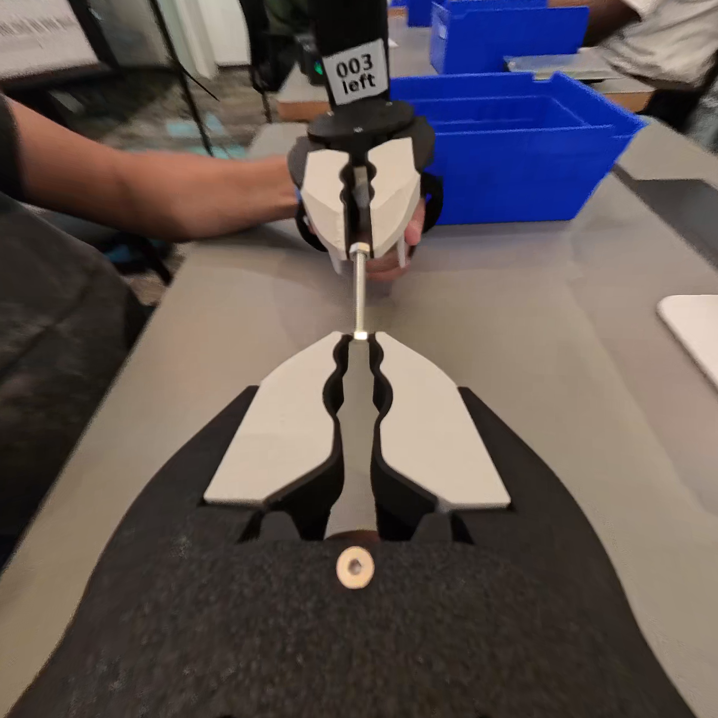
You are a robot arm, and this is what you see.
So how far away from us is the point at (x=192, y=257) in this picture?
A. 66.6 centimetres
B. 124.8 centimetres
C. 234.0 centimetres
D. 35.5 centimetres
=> D
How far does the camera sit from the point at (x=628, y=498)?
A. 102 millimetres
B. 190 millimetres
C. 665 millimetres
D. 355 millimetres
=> B
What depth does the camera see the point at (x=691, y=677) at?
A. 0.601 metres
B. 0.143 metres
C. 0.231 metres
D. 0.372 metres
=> B
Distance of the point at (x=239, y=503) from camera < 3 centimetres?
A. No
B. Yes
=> A
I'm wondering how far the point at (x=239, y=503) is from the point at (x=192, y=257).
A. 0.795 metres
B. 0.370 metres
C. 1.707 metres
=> B
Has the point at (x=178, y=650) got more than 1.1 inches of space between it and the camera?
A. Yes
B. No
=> A
